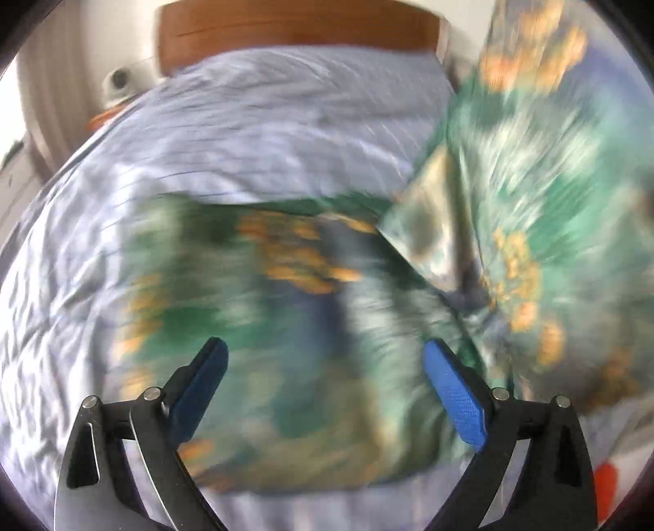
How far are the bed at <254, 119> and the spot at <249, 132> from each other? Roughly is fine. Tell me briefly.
I'd say 81mm.
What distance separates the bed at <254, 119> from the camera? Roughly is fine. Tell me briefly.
Approximately 491mm.
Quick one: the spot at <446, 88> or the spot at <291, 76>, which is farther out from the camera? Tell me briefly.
The spot at <446, 88>.
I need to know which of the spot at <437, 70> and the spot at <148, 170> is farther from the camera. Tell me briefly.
The spot at <437, 70>, it's more distant.
